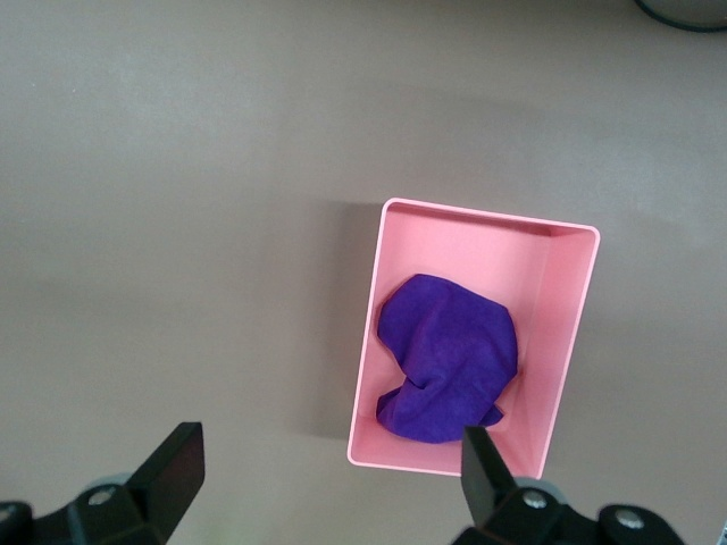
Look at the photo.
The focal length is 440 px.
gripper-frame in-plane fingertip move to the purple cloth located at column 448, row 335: Right: 12.1 centimeters, down: 6.7 centimeters.
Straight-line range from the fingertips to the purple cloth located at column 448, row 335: 42.7 centimeters.
